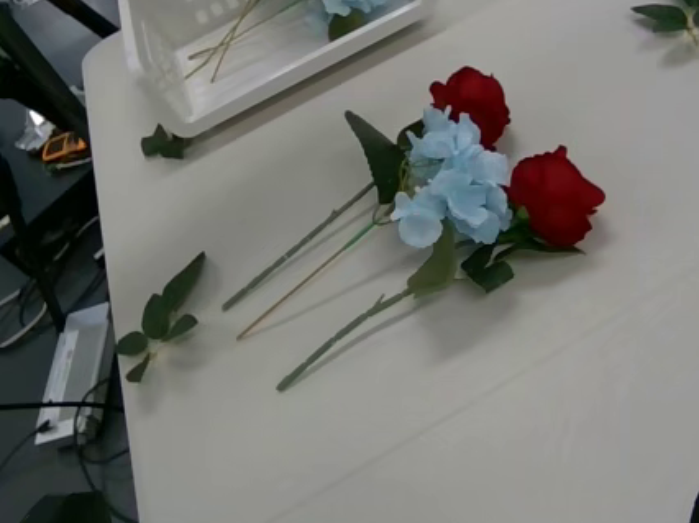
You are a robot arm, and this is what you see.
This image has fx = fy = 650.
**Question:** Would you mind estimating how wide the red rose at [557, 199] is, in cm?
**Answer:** A gripper closing on the red rose at [557, 199] needs an opening of about 5.5 centimeters.

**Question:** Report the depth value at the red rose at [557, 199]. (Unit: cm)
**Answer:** By my estimate, the red rose at [557, 199] is 51.0 centimeters from the camera.

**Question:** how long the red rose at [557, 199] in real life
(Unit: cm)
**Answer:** Physically, the red rose at [557, 199] is about 7.9 centimeters in length.

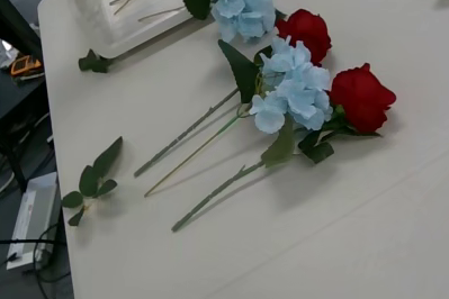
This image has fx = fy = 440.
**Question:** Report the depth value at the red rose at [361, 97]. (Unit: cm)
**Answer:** By my estimate, the red rose at [361, 97] is 51.1 centimeters from the camera.

